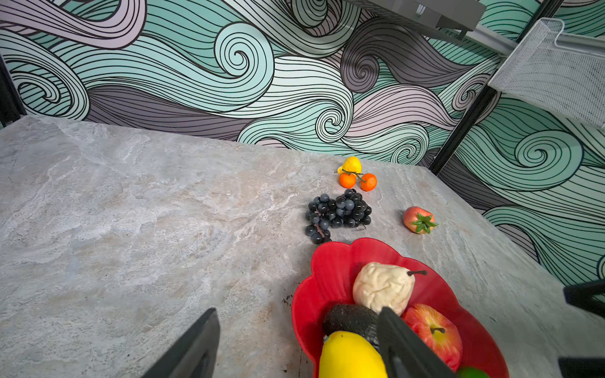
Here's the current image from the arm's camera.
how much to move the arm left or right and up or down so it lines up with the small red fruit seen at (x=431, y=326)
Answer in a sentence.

The in-plane displacement between the gripper axis and the small red fruit seen at (x=431, y=326) amounts to 14.9 cm to the right and 14.4 cm down.

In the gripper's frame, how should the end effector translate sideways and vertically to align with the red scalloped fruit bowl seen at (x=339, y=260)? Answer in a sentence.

To line the gripper up with the red scalloped fruit bowl seen at (x=339, y=260) in its own frame, it should move 6.0 cm to the right and 13.9 cm down.

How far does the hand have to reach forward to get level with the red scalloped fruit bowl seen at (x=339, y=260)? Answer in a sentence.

The red scalloped fruit bowl seen at (x=339, y=260) lies ahead of the gripper tips, along the gripper axis, by 17.7 cm.

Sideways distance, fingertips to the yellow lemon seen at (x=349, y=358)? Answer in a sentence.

Compared with the fingertips, the yellow lemon seen at (x=349, y=358) sits off to the side by 4.3 cm to the right.

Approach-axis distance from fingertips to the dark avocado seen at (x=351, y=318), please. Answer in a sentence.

The approach depth from the fingertips to the dark avocado seen at (x=351, y=318) is about 9.3 cm.

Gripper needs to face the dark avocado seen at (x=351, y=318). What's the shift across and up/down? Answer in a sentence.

The sideways and vertical offset from the gripper's axis to the dark avocado seen at (x=351, y=318) is 6.0 cm to the right and 14.1 cm down.

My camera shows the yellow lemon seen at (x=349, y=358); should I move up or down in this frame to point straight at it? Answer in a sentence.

To aim directly at the yellow lemon seen at (x=349, y=358), the end effector must shift, in its own camera frame, down.

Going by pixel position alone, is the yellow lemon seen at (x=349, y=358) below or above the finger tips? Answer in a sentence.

The yellow lemon seen at (x=349, y=358) appears below the finger tips in the photo.

